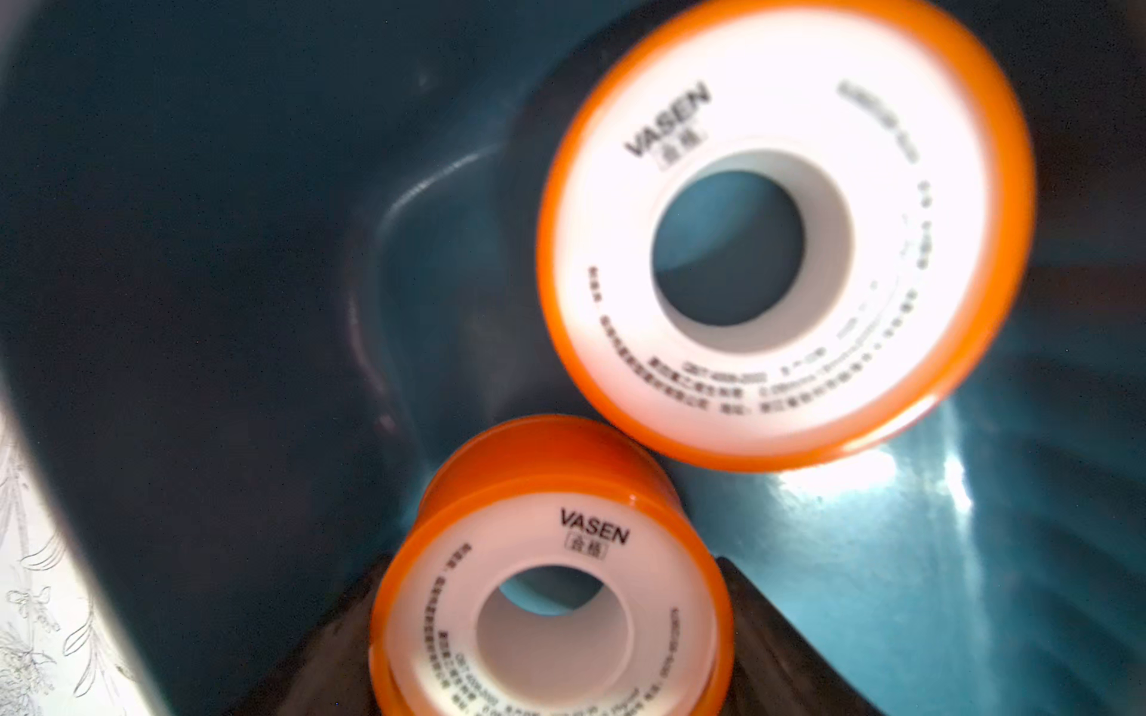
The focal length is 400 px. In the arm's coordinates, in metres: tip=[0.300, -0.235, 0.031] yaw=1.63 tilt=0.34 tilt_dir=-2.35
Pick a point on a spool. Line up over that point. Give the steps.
Spool: pixel (471, 639)
Spot straight below the gripper: (554, 578)
Error right in the image ≈ -0.010 m
Error up in the image ≈ 0.008 m, after correcting for the viewing angle (in raw pixels, the point is below the landing spot)
Image right, in the arm's axes = (cos(yaw), sin(yaw)) = (cos(1.63), sin(1.63)) = (-0.059, 0.998)
Image up, in the arm's axes = (-sin(yaw), cos(yaw)) = (-0.998, -0.059)
Move = error right * image right + error up * image up = -0.010 * (-0.059, 0.998) + 0.008 * (-0.998, -0.059) = (-0.007, -0.010) m
New position = tip + move = (0.300, -0.235) + (-0.007, -0.010) = (0.293, -0.245) m
Length of the move = sqrt((-0.007)^2 + (-0.010)^2) = 0.012 m
Lined up already (within 0.02 m)? 0.012 < 0.02, so yes
